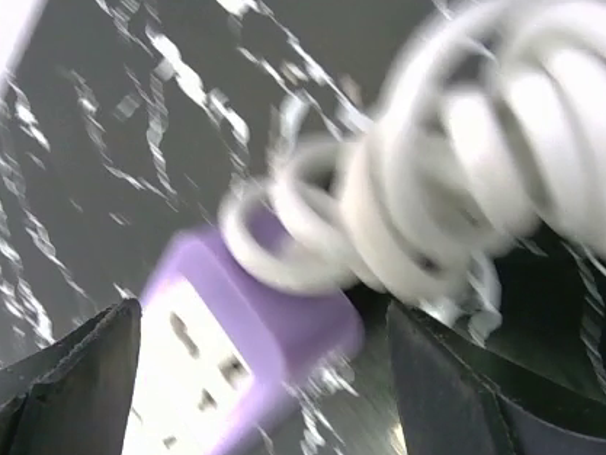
For the spot at column 185, row 428 versus the spot at column 557, row 220, closer to the camera is the spot at column 557, row 220.
The spot at column 93, row 445 and the spot at column 51, row 230 are 19 centimeters apart.
The spot at column 51, row 230 is at a depth of 27 centimeters.
In the comparison between the spot at column 350, row 326 and the spot at column 93, row 445, the closer to the camera is the spot at column 93, row 445.
Along the camera's viewing axis, the spot at column 531, row 406 is 8 centimeters out.
